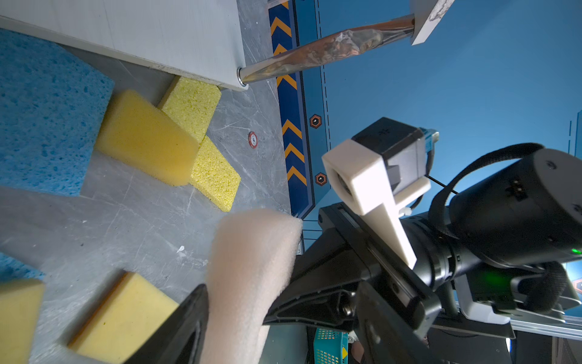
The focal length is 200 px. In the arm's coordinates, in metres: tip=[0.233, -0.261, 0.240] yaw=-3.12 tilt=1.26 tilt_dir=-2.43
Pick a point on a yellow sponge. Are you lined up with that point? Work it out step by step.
Yellow sponge: at (215, 180)
Going straight down, the gripper lands at: (39, 261)
Error right in the image ≈ 0.194 m
Error up in the image ≈ 0.098 m
Image right, in the arm's axes = (cos(yaw), sin(yaw)) = (cos(-3.12), sin(-3.12)) = (-1.000, -0.022)
Image up, in the arm's axes = (-sin(yaw), cos(yaw)) = (0.022, -1.000)
Move = error right * image right + error up * image up = 0.194 * (-1.000, -0.022) + 0.098 * (0.022, -1.000) = (-0.192, -0.102) m
Target = tip + move = (0.233, -0.261) + (-0.192, -0.102) = (0.041, -0.363) m
Distance to move = sqrt((-0.192)^2 + (-0.102)^2) = 0.217 m
Lined up (within 0.02 m)? 0.217 >= 0.02, so no
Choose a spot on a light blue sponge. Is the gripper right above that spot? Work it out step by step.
Light blue sponge: at (55, 92)
Going straight down, the gripper lands at: (39, 261)
Error right in the image ≈ -0.017 m (as if seen from straight overhead; perspective puts the point's pixel right of the landing spot)
Error up in the image ≈ 0.136 m
Image right, in the arm's axes = (cos(yaw), sin(yaw)) = (cos(-3.12), sin(-3.12)) = (-1.000, -0.022)
Image up, in the arm's axes = (-sin(yaw), cos(yaw)) = (0.022, -1.000)
Move = error right * image right + error up * image up = -0.017 * (-1.000, -0.022) + 0.136 * (0.022, -1.000) = (0.020, -0.136) m
Target = tip + move = (0.233, -0.261) + (0.020, -0.136) = (0.253, -0.397) m
Distance to move = sqrt(0.020^2 + (-0.136)^2) = 0.137 m
Lined up (within 0.02 m)? 0.137 >= 0.02, so no
